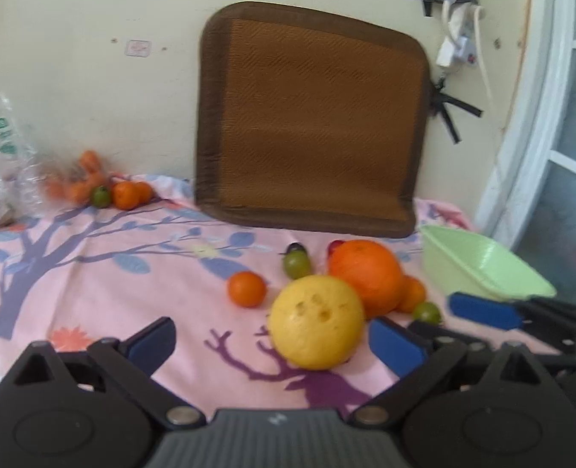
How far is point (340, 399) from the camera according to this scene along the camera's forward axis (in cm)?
18.4

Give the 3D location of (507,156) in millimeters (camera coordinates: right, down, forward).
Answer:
(499, -180, 580)

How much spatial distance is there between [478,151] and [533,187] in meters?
0.150

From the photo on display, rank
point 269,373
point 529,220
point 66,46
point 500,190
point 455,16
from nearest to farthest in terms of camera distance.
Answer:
point 269,373 < point 66,46 < point 455,16 < point 529,220 < point 500,190

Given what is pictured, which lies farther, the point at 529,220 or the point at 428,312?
the point at 529,220

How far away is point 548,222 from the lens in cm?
49.3

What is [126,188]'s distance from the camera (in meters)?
0.363

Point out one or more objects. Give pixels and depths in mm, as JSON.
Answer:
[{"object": "brown woven mat", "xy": [312, 124], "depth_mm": 456}, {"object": "light green basin", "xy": [483, 263], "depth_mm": 425}, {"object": "big orange", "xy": [366, 277], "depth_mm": 248}, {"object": "large yellow citrus", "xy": [318, 322], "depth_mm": 183}]

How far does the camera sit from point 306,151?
0.470m

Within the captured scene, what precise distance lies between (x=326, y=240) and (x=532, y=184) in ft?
1.636

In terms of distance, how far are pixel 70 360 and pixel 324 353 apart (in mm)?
142

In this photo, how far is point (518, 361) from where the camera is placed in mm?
77

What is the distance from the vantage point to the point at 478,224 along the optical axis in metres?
0.662

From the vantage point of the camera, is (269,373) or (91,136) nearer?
(269,373)

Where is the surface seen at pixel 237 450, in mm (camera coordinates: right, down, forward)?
(-9, 39, 47)

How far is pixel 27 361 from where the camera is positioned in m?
0.064

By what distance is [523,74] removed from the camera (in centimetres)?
50.7

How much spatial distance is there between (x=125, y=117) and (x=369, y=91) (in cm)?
36.6
